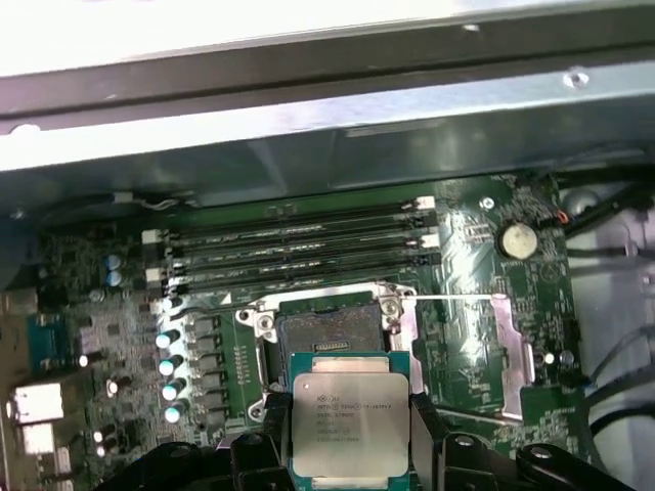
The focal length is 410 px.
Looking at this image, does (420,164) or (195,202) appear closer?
(420,164)

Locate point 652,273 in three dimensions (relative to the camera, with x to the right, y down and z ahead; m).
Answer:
(0.201, 0.015, 0.247)

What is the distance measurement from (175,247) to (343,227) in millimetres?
94

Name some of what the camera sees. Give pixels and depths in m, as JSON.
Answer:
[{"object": "cpu", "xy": [348, 410], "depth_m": 0.147}, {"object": "open socket", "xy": [325, 328], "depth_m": 0.229}]

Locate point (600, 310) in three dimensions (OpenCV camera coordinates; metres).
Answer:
(0.170, 0.038, 0.249)

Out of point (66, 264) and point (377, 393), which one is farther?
point (66, 264)

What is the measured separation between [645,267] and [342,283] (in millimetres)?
189

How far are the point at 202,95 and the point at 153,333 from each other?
0.18 metres

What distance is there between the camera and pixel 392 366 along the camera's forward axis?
0.15 metres

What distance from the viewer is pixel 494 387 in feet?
0.77

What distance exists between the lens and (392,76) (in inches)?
3.26

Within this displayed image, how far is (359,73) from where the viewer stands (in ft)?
0.27

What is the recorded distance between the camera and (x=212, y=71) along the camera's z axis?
0.08m

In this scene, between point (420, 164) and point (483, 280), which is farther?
point (483, 280)

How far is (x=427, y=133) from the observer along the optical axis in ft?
0.45

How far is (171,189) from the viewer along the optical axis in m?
0.19

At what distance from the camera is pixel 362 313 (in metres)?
0.23

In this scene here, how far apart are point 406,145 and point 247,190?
0.285 ft
